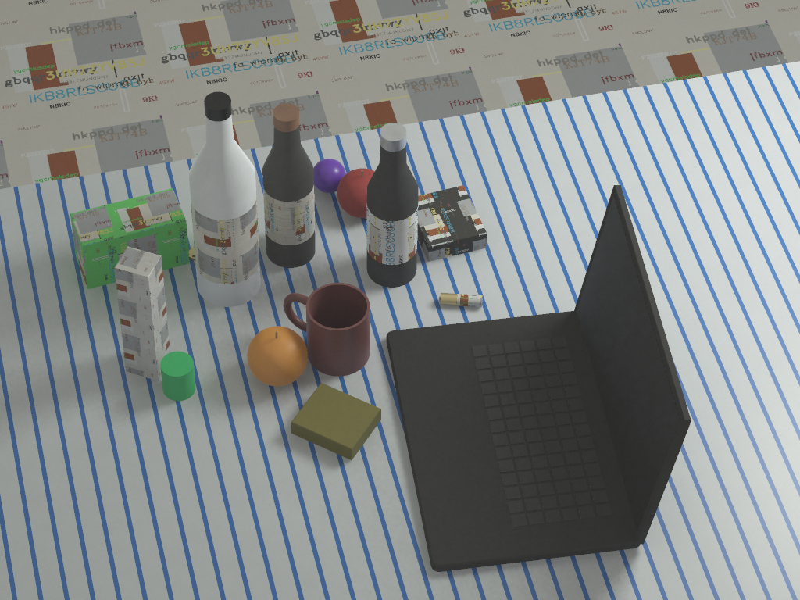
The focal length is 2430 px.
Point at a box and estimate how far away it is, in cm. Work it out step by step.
Pixel: (336, 421)
Edges: (303, 406), (369, 435)
Size in the image = sqrt((369 - 303)^2 + (435 - 406)^2) = 72 px
Physical size ≈ 8.4 cm
Depth = focal length * physical size / size in the image = 2430 * 8.4 / 72 = 283.5 cm
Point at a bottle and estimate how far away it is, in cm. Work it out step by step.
Pixel: (224, 212)
Edges: (191, 201), (256, 197)
Size in the image = sqrt((256 - 191)^2 + (201 - 197)^2) = 65 px
Physical size ≈ 7.4 cm
Depth = focal length * physical size / size in the image = 2430 * 7.4 / 65 = 276.6 cm
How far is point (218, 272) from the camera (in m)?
2.84
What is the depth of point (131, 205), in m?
2.89
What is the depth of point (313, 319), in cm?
276.7
